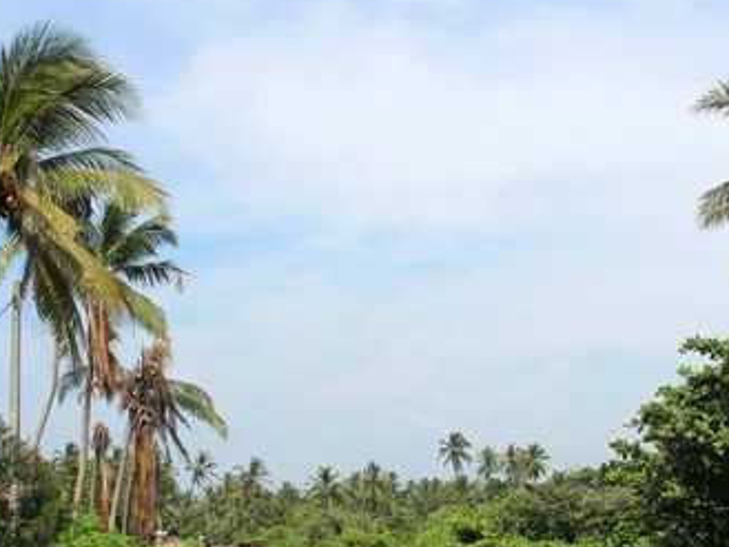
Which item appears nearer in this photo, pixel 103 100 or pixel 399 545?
pixel 103 100

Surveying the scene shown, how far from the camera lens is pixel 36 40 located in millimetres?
15272

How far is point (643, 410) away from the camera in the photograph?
14507 mm

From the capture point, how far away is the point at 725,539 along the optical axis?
14.2m

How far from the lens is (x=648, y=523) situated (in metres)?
15.1

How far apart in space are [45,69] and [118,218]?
1440 centimetres

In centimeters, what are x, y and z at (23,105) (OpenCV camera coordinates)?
(-504, -248, 1551)

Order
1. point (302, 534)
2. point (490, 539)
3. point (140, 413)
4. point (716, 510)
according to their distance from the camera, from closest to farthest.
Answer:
point (716, 510) → point (490, 539) → point (140, 413) → point (302, 534)

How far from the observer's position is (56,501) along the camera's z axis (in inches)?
559

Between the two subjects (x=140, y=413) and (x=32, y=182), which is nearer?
(x=32, y=182)

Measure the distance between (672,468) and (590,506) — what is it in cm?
1476

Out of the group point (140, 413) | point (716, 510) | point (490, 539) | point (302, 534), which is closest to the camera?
point (716, 510)

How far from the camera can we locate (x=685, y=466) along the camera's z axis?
13867 millimetres

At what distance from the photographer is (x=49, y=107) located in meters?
15.7

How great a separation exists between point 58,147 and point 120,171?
0.99 m

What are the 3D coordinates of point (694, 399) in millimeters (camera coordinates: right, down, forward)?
(4874, 1859, 14237)

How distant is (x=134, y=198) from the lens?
15846mm

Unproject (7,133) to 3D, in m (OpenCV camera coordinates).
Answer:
(-5.32, -2.07, 15.65)

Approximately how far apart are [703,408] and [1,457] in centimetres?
984

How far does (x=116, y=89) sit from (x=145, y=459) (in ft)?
92.1

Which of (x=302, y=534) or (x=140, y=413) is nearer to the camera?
(x=140, y=413)

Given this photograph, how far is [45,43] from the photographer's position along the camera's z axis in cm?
1531

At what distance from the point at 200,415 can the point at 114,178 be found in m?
27.0
